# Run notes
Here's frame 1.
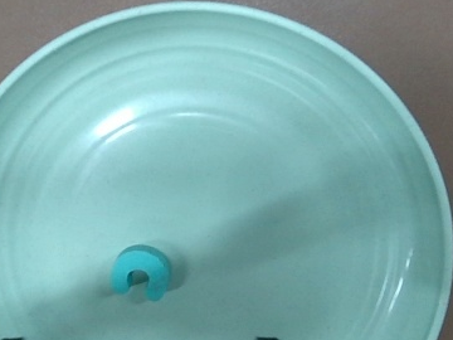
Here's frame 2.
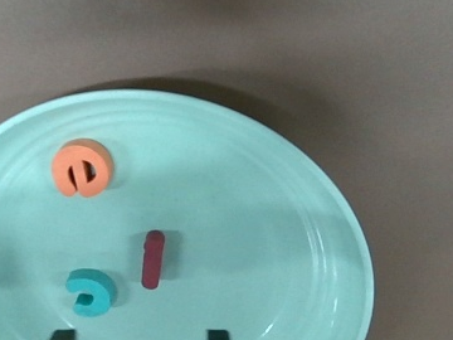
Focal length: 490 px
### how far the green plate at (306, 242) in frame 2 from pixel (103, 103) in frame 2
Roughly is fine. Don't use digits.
One hundred five millimetres

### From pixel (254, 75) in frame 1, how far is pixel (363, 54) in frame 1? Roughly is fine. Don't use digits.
Forty-six millimetres

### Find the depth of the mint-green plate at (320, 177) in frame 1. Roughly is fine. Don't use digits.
Two hundred two millimetres

